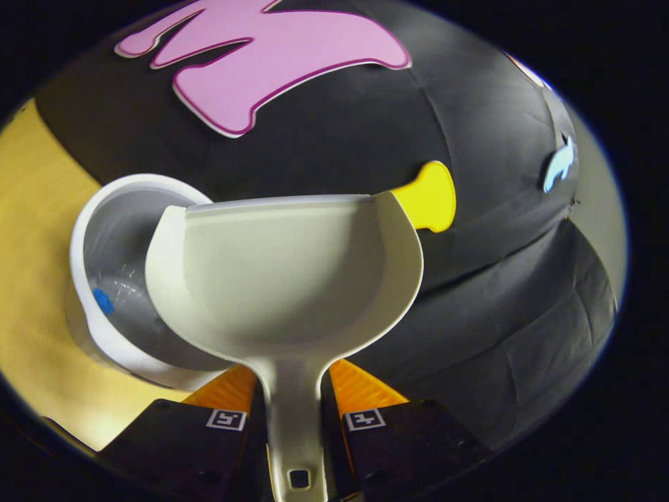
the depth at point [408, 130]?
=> About 32.3 cm
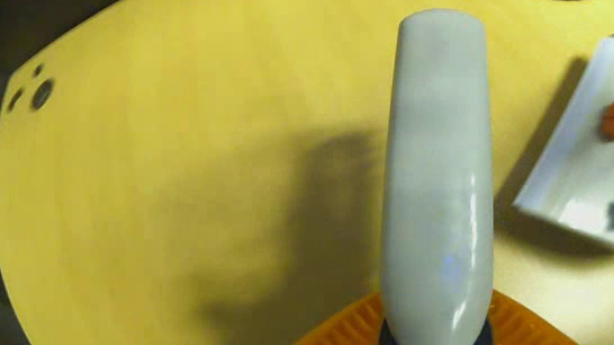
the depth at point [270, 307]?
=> About 20.9 cm
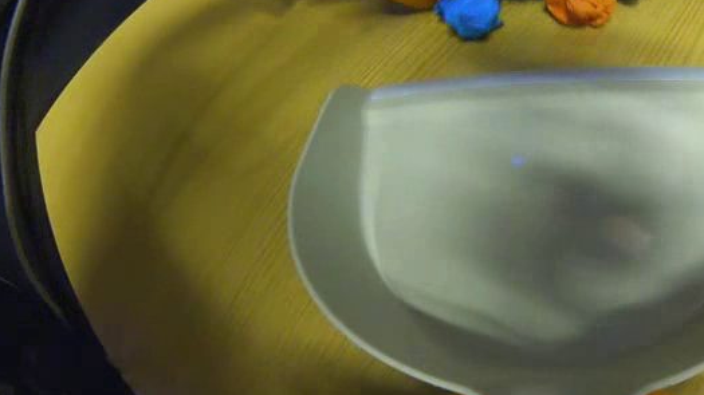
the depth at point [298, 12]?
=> About 33.5 cm
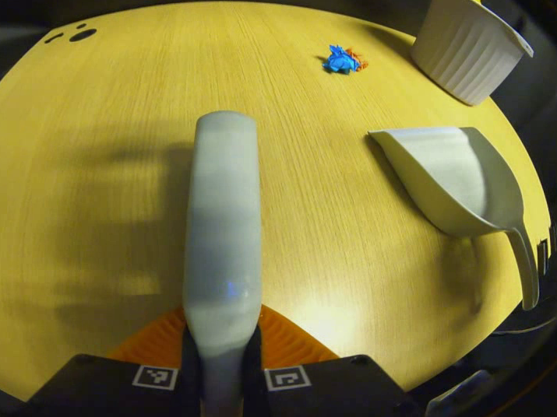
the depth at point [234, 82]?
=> About 22.0 cm
